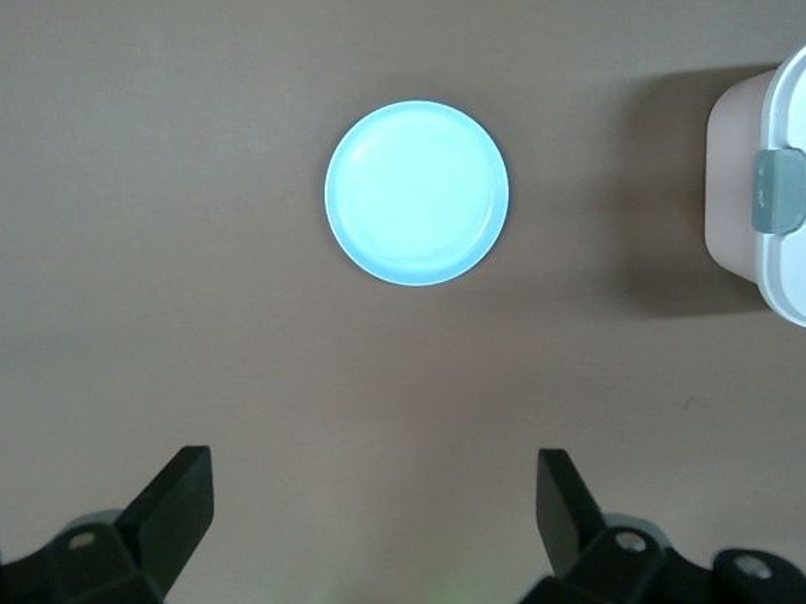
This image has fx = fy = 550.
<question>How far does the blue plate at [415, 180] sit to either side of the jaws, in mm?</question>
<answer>16 to the right</answer>
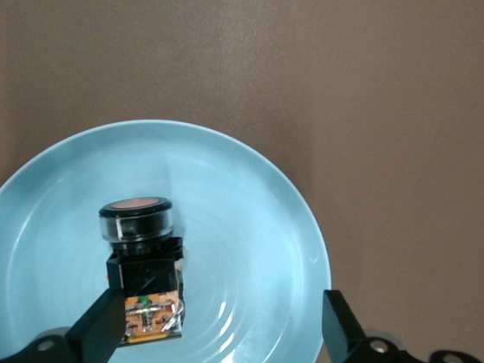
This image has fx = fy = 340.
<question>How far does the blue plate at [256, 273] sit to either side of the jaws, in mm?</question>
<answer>17 to the right</answer>
